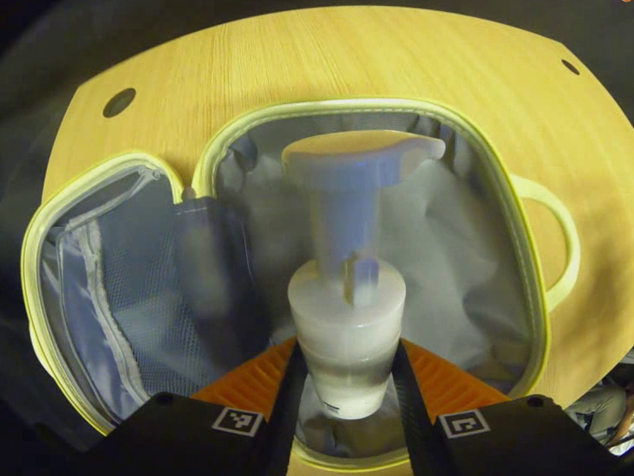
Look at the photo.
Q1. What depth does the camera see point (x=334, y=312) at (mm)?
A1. Approx. 97 mm.

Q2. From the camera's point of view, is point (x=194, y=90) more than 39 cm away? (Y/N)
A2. N.

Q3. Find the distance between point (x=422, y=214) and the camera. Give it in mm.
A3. Approx. 206 mm.

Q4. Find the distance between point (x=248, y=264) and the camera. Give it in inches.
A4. Approx. 8.2 in.

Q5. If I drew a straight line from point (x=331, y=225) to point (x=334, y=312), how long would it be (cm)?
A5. Approx. 3.7 cm.

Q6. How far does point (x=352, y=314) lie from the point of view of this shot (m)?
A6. Approx. 0.096 m.

